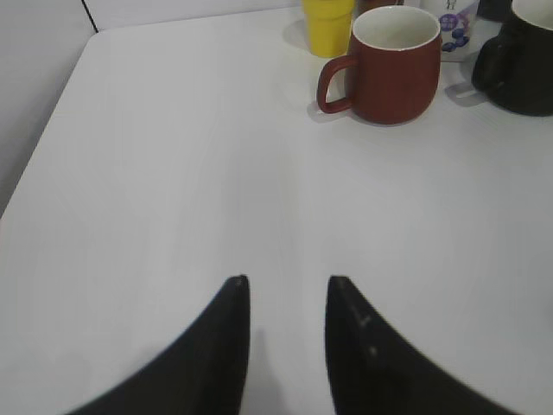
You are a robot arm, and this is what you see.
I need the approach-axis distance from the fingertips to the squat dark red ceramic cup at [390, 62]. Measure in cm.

28.1 cm

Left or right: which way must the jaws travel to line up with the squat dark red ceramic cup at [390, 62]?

right

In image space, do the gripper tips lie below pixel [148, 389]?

no

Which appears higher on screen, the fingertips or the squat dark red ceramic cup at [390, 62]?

the squat dark red ceramic cup at [390, 62]

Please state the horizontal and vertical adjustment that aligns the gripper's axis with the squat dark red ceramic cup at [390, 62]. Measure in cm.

right by 9.3 cm, up by 4.9 cm

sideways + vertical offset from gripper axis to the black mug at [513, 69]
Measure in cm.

right by 20.8 cm, up by 4.1 cm

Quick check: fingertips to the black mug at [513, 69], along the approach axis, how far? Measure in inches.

11.9 in

